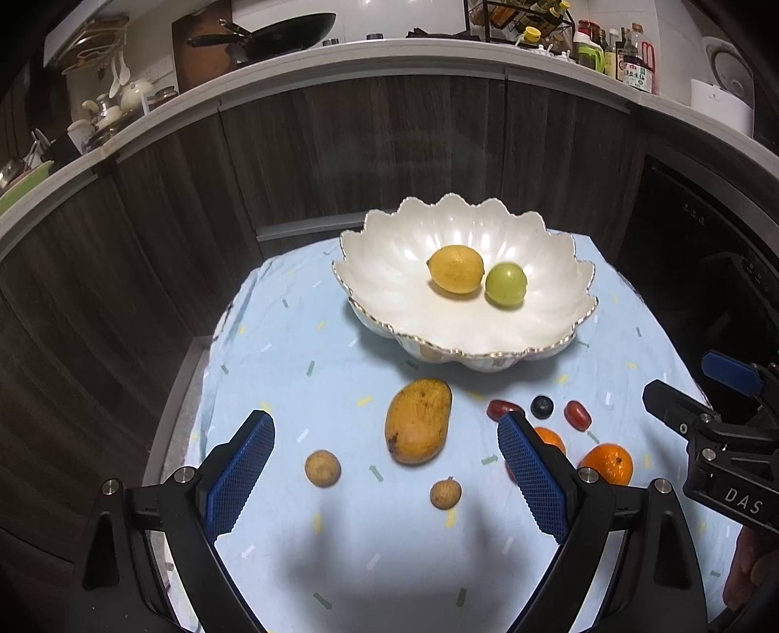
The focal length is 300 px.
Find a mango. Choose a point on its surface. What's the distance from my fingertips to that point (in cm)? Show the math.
Where the fingertips would meet: pixel (384, 409), depth ≈ 13.1 cm
Mango: pixel (418, 421), depth ≈ 20.9 cm
Forward = object depth - fingertip depth = 20.9 - 13.1 = 7.8 cm
Right of the fingertips ≈ 2.4 cm
Down from the fingertips ≈ 3.0 cm
Straight-line distance = √(forward² + right² + down²) = √(7.8² + 2.4² + 3.0²) = 8.7 cm
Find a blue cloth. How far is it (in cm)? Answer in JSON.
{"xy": [273, 351], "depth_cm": 30.6}
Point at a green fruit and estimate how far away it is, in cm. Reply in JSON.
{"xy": [506, 284], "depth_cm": 29.8}
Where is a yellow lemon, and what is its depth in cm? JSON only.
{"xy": [456, 269], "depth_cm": 30.8}
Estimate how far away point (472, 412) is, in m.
0.245
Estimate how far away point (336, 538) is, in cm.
17.8
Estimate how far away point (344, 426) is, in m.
0.245
